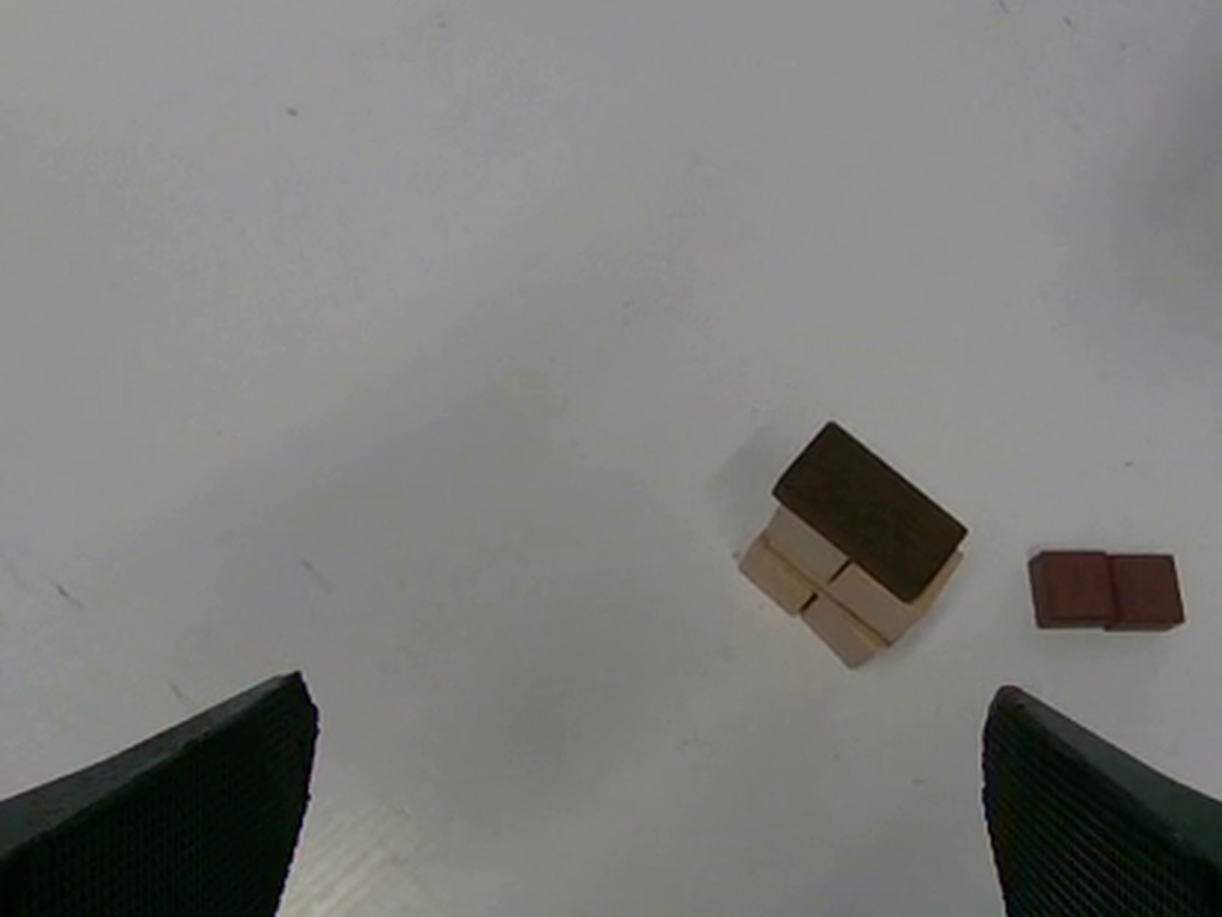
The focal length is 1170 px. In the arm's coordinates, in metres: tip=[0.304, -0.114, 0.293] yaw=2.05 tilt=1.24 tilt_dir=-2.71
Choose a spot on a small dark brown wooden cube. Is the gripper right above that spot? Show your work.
Small dark brown wooden cube: at (1149, 603)
Where the gripper would land: (560, 889)
Gap right in the image: about 0.234 m
Gap up in the image: about 0.118 m
Image right, in the arm's axes = (cos(yaw), sin(yaw)) = (cos(2.05), sin(2.05)) = (-0.461, 0.887)
Image up, in the arm's axes = (-sin(yaw), cos(yaw)) = (-0.887, -0.461)
Move = gap right * image right + gap up * image up = 0.234 * (-0.461, 0.887) + 0.118 * (-0.887, -0.461) = (-0.213, 0.153) m
Goal = tip + move = (0.304, -0.114) + (-0.213, 0.153) = (0.091, 0.039) m
Length of the move = sqrt((-0.213)^2 + 0.153^2) = 0.262 m
Lined up (within 0.02 m)? 0.262 >= 0.02, so no
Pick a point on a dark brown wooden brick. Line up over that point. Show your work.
Dark brown wooden brick: at (873, 514)
Where the gripper would land: (560, 889)
Gap right in the image: about 0.094 m
Gap up in the image: about 0.116 m
Image right, in the arm's axes = (cos(yaw), sin(yaw)) = (cos(2.05), sin(2.05)) = (-0.461, 0.887)
Image up, in the arm's axes = (-sin(yaw), cos(yaw)) = (-0.887, -0.461)
Move = gap right * image right + gap up * image up = 0.094 * (-0.461, 0.887) + 0.116 * (-0.887, -0.461) = (-0.146, 0.030) m
Goal = tip + move = (0.304, -0.114) + (-0.146, 0.030) = (0.158, -0.084) m
Length of the move = sqrt((-0.146)^2 + 0.030^2) = 0.149 m
Lined up to begin with (within 0.02 m)? 0.149 >= 0.02, so no
